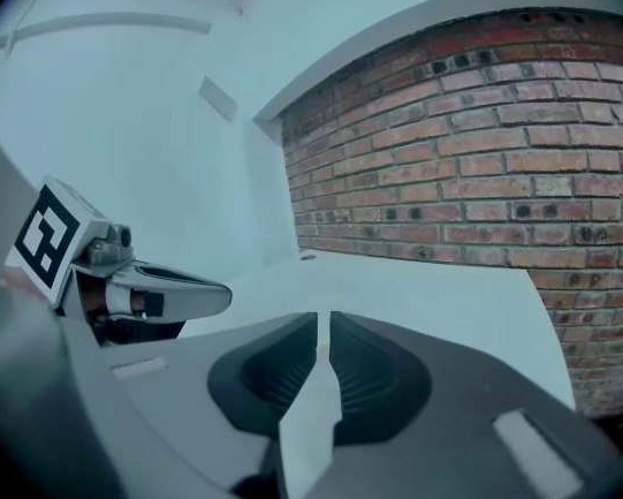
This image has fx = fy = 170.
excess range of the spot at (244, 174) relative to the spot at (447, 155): 37.1cm
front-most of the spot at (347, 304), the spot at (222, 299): The spot at (222, 299)
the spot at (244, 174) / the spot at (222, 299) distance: 69.6cm
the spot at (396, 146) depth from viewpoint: 41.6cm
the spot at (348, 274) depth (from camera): 49.3cm
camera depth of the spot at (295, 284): 49.7cm
